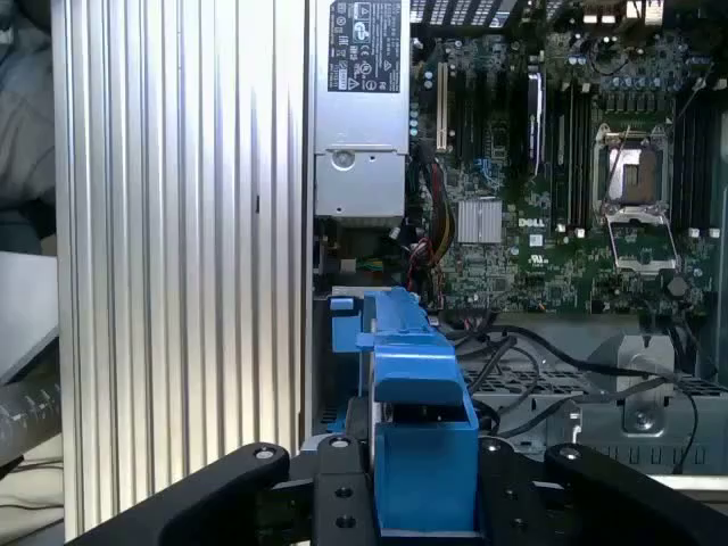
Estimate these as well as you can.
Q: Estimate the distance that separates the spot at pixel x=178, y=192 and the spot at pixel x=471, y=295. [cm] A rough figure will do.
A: Best guess: 33 cm.
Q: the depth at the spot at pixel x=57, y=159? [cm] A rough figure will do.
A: The camera is 48 cm from the spot at pixel x=57, y=159.
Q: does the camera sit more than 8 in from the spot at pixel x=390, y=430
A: no
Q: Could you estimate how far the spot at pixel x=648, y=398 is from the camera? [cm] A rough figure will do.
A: It's 38 cm away.
